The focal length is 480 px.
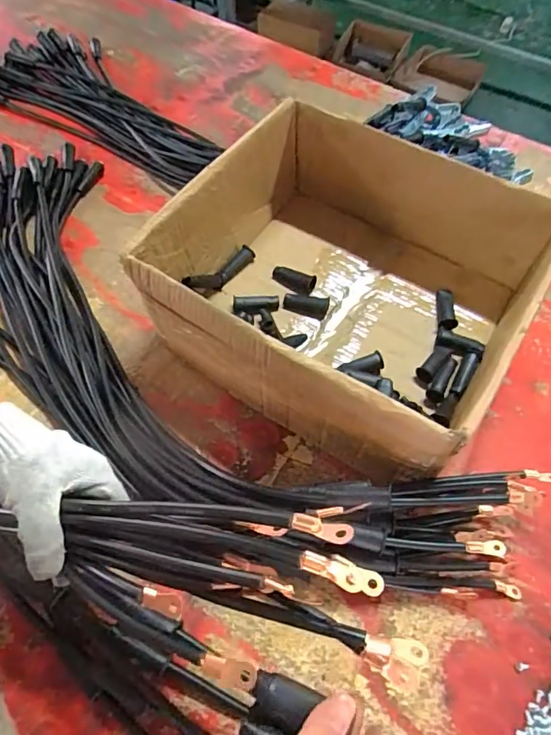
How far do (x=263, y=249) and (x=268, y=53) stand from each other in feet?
2.36

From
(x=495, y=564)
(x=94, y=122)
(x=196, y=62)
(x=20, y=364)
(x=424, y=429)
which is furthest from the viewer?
(x=196, y=62)

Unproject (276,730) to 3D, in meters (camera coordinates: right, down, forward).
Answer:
(0.001, 0.202, 0.266)

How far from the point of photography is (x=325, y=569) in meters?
0.28

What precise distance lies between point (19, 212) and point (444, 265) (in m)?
0.66

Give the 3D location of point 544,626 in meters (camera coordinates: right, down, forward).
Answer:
(0.274, 0.262, 0.476)

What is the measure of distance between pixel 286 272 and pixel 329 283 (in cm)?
6.3

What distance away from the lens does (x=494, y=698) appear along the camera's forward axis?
1.445ft

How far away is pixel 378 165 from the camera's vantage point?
0.65m

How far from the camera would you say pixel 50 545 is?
1.147 feet

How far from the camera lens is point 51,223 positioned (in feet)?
2.47

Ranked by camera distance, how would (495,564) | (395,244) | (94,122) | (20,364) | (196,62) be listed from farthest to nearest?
(196,62) > (94,122) > (395,244) > (20,364) > (495,564)

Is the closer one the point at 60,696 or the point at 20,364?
the point at 60,696

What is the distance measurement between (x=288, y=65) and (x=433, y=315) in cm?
84.0

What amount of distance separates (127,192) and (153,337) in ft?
1.09

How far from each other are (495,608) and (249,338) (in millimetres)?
375

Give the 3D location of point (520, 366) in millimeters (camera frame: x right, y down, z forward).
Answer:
(348, -2, 665)

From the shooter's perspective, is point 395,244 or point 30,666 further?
point 395,244

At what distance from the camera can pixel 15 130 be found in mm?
913

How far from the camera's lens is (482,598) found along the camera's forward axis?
19.16 inches

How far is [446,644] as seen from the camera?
46.6cm

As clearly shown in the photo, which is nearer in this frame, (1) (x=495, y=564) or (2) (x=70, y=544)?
(2) (x=70, y=544)

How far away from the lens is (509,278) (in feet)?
2.17
